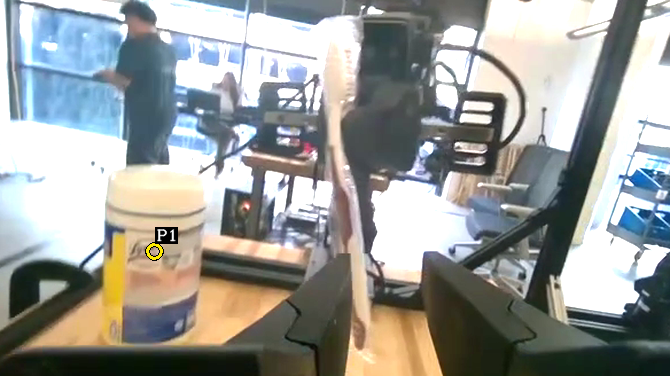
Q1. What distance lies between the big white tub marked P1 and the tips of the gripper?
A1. 38.0 cm

